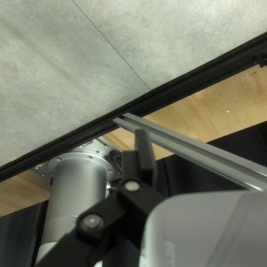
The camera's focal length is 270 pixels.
Say how far pixel x=53, y=29 is from the black edge rail @ x=71, y=136. Round it. 17 centimeters
Is pixel x=53, y=29 nearer than 60 centimeters to the camera or not? Yes or no? yes
How far away does the black edge rail @ x=71, y=136 sit from the point where this was shot? Round it. 40 centimeters
If I'm looking through this camera, how far away is pixel x=231, y=219? Round it. 8 centimeters
